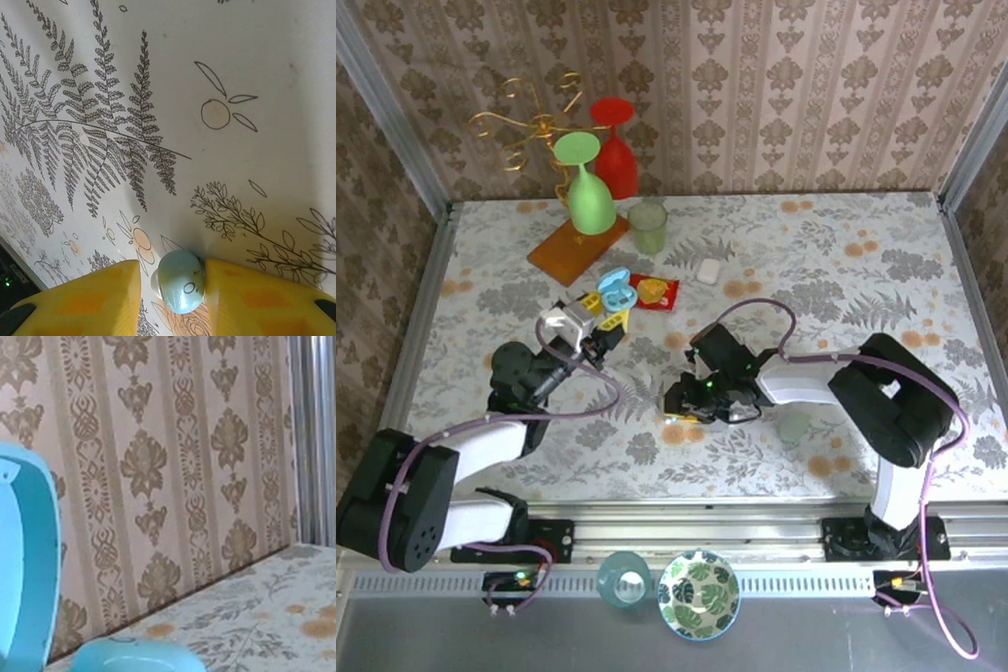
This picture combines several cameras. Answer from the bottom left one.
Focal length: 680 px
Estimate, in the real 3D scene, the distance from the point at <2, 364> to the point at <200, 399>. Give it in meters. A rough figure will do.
0.26 m
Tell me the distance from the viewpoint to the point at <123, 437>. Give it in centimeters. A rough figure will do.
71 cm
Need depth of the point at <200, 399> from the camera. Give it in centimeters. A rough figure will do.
79 cm
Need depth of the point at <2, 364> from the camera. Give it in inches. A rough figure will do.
24 in
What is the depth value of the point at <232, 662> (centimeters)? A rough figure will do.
61 cm
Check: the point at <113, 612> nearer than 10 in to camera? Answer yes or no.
no
